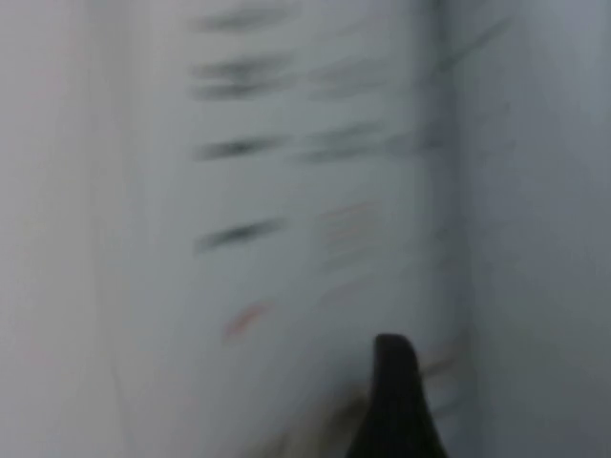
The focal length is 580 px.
Q1. Give me the depth of the spot at pixel (416, 389).
A1. 9.1 cm.

Q2. How far is the spot at pixel (405, 383) from where the picture was taken?
A2. 9.2 cm.

Q3. Estimate the camera's range to the spot at pixel (395, 367).
A3. 9.7 cm.

